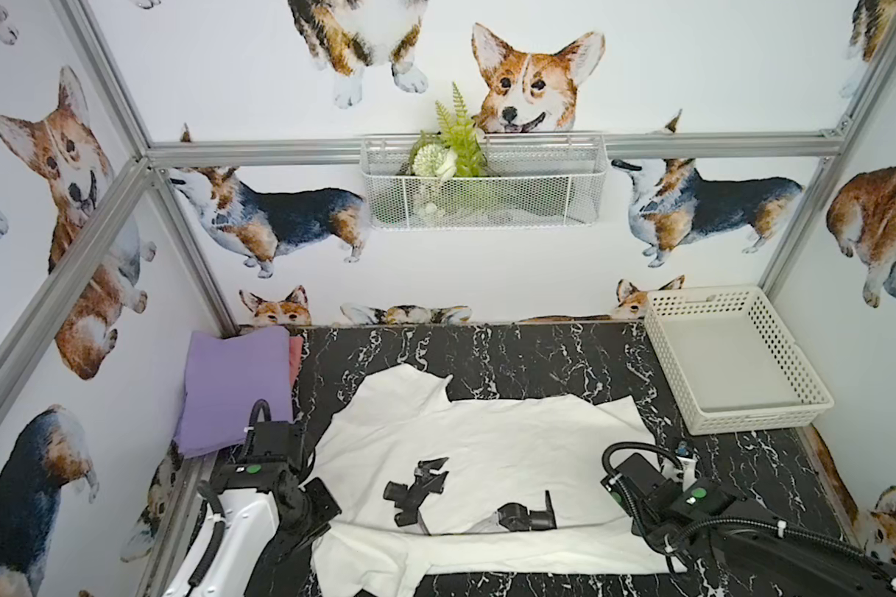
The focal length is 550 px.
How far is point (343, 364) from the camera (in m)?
1.183
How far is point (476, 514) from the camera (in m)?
0.946
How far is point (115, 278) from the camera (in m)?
0.868
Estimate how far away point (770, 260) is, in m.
1.160
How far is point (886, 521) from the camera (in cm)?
90.4
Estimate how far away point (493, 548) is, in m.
0.868
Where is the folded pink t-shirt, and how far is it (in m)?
(296, 343), 1.183 m
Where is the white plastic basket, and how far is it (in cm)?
(732, 364), 112.5 cm
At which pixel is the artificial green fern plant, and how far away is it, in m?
(447, 170), 0.829 m
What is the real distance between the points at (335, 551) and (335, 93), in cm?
72.8
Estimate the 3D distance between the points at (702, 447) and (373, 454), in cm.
61.8
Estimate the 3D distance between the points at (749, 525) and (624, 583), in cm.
36.2
